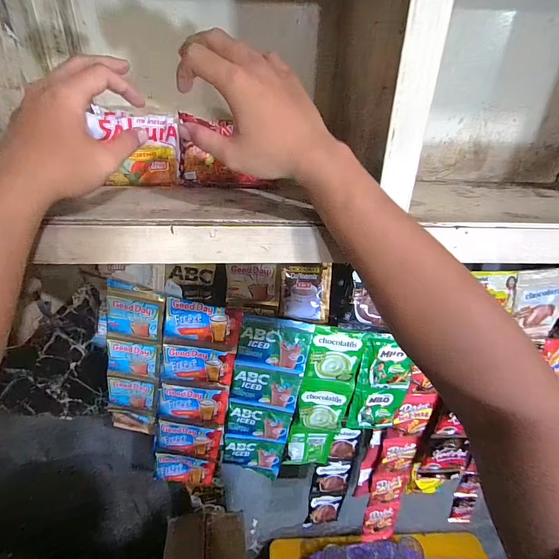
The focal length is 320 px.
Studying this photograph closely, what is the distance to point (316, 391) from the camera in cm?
55.6

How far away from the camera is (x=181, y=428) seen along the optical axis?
581mm

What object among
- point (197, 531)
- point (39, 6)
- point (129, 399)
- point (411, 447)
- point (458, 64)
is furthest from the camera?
point (197, 531)

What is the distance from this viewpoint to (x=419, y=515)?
112.4 cm

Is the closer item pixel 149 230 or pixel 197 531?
pixel 149 230

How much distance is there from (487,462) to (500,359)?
79 millimetres

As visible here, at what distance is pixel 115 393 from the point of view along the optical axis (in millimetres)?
552

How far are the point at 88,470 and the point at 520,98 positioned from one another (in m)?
1.256

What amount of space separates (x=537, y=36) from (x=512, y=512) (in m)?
0.588

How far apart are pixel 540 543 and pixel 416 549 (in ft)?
3.361

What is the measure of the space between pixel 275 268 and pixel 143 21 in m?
0.374

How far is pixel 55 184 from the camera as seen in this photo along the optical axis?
0.252m

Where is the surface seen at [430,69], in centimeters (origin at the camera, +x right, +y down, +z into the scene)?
(11.8, -16.3, 24.6)

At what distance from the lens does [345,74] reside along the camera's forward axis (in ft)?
1.413

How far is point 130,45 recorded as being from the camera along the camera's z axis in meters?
0.428

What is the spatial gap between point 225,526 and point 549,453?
0.859 m

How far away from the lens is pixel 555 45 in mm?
451

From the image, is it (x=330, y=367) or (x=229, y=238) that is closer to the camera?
(x=229, y=238)

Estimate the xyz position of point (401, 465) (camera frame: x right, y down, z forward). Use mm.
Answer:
(259, 394, 670)

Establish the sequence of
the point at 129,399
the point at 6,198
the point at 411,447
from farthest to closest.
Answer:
the point at 411,447, the point at 129,399, the point at 6,198

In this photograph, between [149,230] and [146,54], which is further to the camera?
[146,54]

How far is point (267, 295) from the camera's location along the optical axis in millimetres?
502

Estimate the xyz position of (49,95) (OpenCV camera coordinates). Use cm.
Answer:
(-18.0, -14.4, 24.8)
